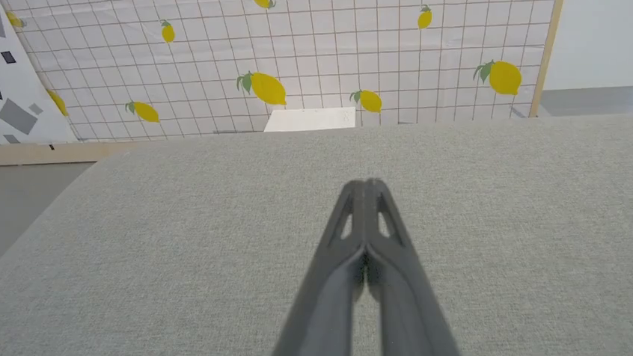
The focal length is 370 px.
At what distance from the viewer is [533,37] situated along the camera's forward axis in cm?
78.2

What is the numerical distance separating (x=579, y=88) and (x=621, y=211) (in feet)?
3.234

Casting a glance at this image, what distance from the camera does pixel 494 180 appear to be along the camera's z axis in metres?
0.307

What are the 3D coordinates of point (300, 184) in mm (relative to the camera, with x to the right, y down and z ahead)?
(-14, 6, 344)

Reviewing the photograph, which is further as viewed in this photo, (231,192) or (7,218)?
(7,218)

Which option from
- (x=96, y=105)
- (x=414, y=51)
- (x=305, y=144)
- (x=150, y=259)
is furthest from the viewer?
(x=96, y=105)

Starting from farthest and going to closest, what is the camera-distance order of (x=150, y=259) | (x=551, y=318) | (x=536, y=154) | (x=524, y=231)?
1. (x=536, y=154)
2. (x=150, y=259)
3. (x=524, y=231)
4. (x=551, y=318)

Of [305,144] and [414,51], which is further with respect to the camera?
[414,51]

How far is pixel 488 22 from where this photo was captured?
2.536 feet

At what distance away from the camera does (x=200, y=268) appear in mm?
282

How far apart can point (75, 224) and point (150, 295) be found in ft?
0.473

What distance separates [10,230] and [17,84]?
0.382 meters

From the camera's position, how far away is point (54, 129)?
1084mm

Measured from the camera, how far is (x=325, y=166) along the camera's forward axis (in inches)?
14.35

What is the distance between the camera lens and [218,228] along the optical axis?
1.023ft

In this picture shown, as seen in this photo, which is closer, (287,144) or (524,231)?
(524,231)

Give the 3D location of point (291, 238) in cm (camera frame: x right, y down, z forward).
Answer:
(-1.9, 4.7, 28.8)

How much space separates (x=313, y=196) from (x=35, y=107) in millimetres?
1065

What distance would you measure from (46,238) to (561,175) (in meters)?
0.469

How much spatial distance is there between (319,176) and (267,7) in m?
0.605

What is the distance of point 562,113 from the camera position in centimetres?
107.2

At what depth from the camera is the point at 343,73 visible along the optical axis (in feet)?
2.912

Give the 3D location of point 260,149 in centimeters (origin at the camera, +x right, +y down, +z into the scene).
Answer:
(-6.2, -3.3, 41.6)
